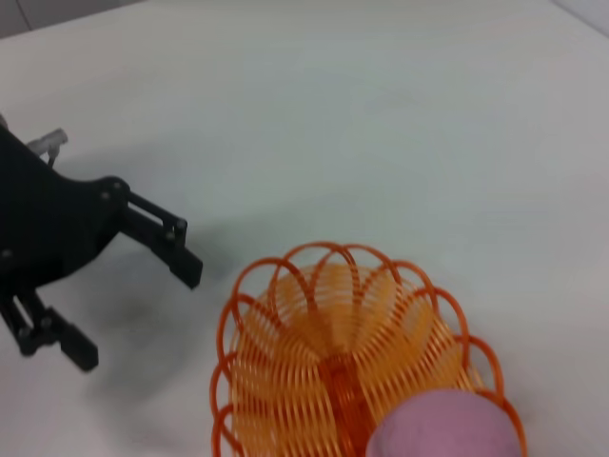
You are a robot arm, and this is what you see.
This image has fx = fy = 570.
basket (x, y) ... (324, 325)
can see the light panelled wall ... No
